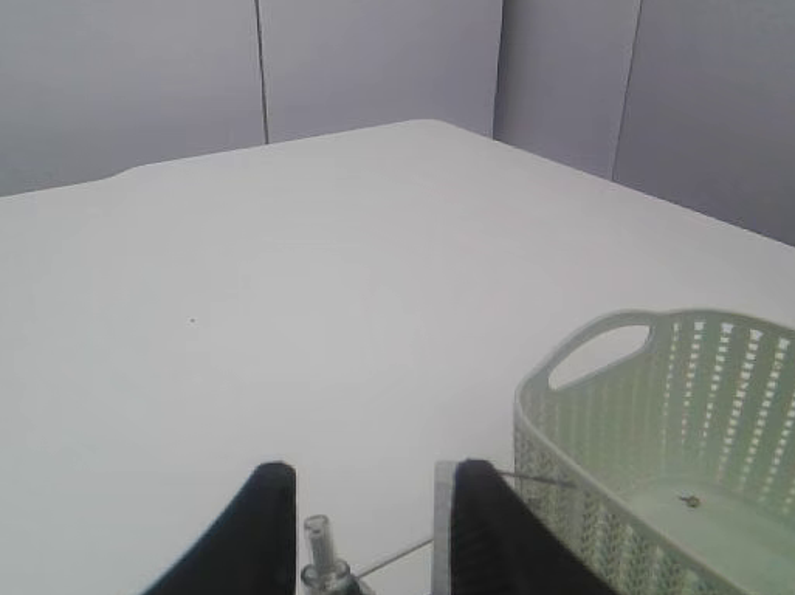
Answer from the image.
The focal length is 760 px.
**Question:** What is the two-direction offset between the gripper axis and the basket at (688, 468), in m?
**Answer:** 0.158 m right; 0.134 m down

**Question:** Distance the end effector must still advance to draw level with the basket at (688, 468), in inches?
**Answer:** Roughly 8.9 in

